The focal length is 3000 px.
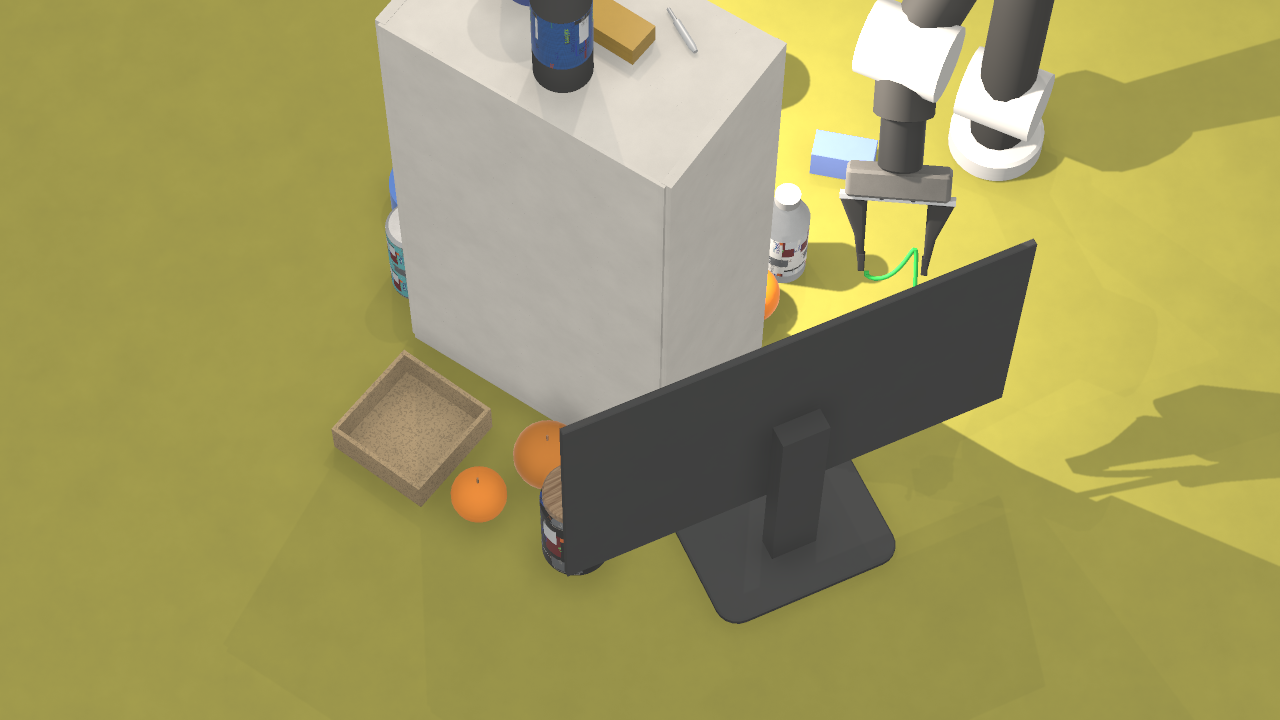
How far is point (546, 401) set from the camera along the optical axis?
342.1 cm

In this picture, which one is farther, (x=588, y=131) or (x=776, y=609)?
(x=776, y=609)

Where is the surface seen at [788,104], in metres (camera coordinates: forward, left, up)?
(3.667, -0.181, 0.312)

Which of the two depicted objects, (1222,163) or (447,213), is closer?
(447,213)

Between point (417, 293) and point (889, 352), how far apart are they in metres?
0.594

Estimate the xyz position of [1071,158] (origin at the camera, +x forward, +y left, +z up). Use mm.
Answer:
(3631, -522, 244)

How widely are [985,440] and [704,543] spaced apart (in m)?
0.351

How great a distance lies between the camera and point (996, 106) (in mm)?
3512

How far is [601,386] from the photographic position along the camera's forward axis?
10.831 feet

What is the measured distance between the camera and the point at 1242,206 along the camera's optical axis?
3598mm

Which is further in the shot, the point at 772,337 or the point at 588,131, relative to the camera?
the point at 772,337

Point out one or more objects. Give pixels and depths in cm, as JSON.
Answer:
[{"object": "tray", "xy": [412, 428], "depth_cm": 344.2}, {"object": "block", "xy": [621, 30], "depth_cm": 293.1}]

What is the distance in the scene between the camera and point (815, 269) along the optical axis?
3552 millimetres

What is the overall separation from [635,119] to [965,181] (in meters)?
0.809

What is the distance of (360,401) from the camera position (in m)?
3.413

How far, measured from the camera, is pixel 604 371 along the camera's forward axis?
326.7cm

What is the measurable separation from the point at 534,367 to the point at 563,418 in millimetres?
90

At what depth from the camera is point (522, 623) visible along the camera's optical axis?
130.96 inches
